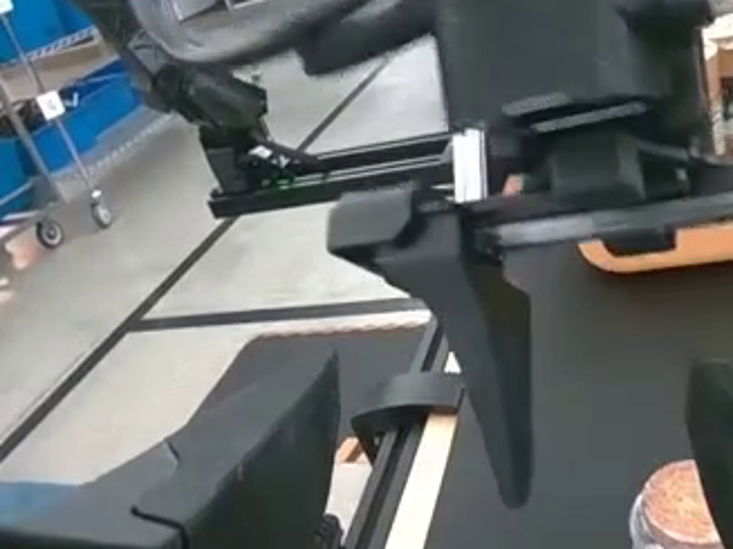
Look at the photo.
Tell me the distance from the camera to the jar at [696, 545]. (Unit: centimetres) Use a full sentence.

In camera coordinates, the jar at [696, 545] has a depth of 19 cm.

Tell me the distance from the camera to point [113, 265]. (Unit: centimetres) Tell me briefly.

In camera coordinates, point [113, 265] has a depth of 297 cm.

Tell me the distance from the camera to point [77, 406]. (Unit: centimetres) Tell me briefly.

In camera coordinates, point [77, 406] has a depth of 214 cm.

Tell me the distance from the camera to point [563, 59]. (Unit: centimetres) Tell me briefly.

In camera coordinates, point [563, 59] has a depth of 14 cm.

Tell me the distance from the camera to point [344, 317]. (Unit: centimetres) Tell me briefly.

In camera coordinates, point [344, 317] has a depth of 210 cm.

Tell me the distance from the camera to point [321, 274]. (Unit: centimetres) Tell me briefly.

In camera coordinates, point [321, 274] has a depth of 236 cm.

